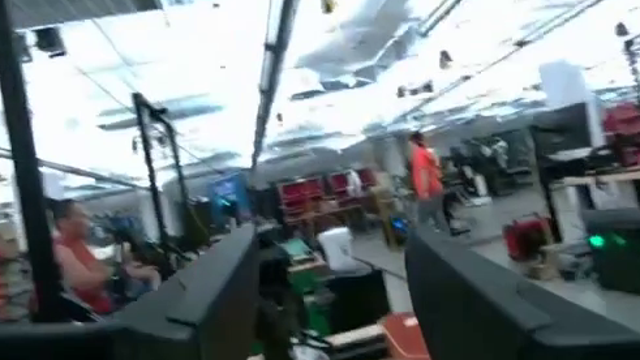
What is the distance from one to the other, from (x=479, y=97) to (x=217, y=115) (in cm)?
313.4

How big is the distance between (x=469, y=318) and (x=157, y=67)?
14.303 ft

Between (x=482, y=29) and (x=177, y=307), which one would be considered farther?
(x=482, y=29)

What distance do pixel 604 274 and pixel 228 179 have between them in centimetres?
365.7

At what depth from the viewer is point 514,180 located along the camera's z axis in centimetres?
514.2

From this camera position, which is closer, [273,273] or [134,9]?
[273,273]

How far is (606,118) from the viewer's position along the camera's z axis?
3.931m

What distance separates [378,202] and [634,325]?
2.765m

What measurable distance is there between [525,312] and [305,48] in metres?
4.488

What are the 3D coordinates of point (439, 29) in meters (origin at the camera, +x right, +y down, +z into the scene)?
(1.235, -1.563, 4.475)

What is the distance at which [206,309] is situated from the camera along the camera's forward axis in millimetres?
63

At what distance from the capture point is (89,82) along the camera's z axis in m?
4.023

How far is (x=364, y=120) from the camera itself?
5.174m

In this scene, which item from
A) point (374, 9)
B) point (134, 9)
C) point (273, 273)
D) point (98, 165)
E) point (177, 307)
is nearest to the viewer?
point (177, 307)

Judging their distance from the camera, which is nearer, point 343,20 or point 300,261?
point 300,261

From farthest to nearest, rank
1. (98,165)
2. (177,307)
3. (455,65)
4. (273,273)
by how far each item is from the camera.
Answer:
1. (455,65)
2. (98,165)
3. (273,273)
4. (177,307)

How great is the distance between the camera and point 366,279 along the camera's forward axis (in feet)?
9.374

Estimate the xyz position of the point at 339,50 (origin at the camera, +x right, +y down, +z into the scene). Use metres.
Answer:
(0.199, -1.378, 4.523)

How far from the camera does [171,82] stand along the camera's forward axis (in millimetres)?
4309

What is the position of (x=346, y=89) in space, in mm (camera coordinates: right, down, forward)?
(306, -1103, 5195)

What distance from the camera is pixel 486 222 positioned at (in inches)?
198.00

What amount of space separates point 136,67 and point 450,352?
4.369 meters

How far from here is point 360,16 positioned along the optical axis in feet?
12.939
